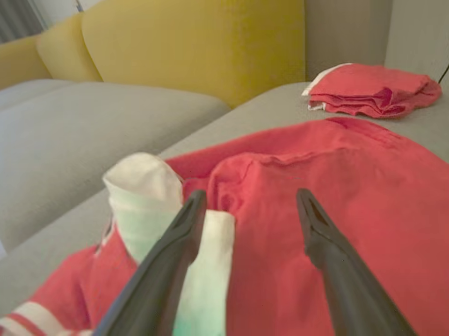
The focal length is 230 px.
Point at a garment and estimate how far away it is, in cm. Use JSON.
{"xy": [376, 91], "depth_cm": 29.7}
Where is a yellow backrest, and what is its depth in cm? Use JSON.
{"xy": [62, 50], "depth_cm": 135.4}
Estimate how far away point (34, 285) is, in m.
0.177
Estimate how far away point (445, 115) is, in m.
0.298
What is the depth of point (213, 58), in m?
0.619
